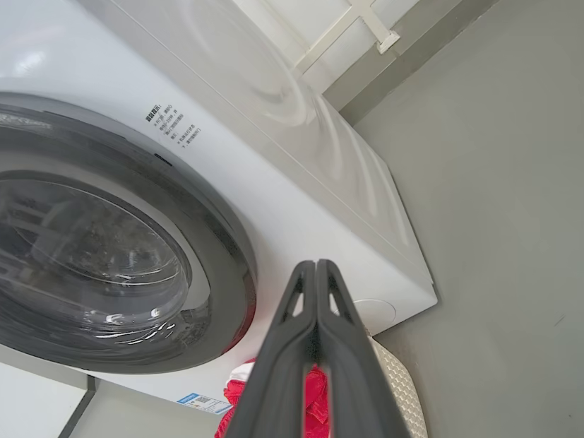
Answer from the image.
- Distance from camera: which is greater, the point at (4, 429) or the point at (108, 106)?
a. the point at (4, 429)
b. the point at (108, 106)
- a. the point at (4, 429)
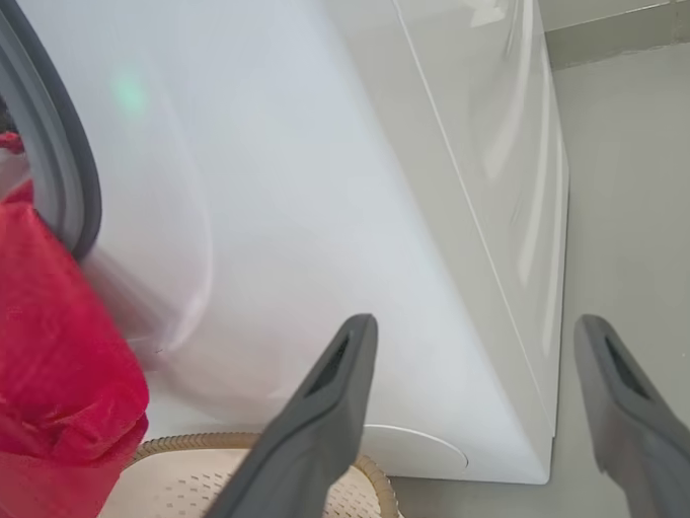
- Distance from camera: which is greater, the point at (656, 283) or the point at (221, 119)?
a. the point at (656, 283)
b. the point at (221, 119)
- a. the point at (656, 283)
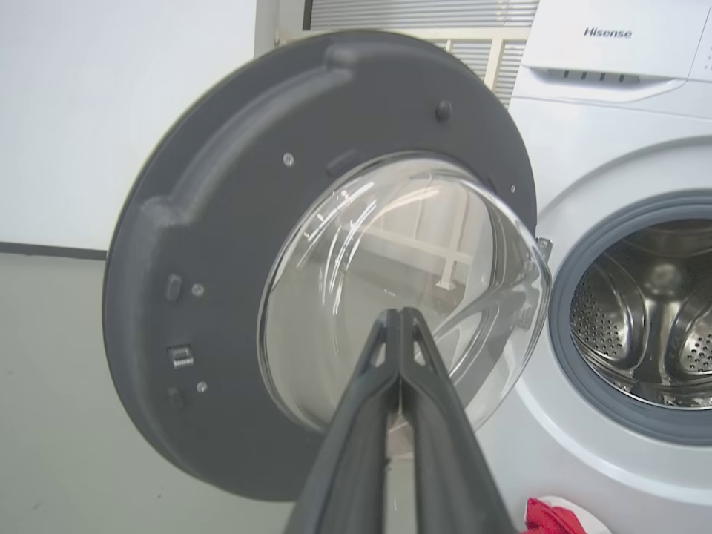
- Distance from camera: which is greater, the point at (561, 44) or the point at (236, 217)?
a. the point at (561, 44)
b. the point at (236, 217)
- a. the point at (561, 44)
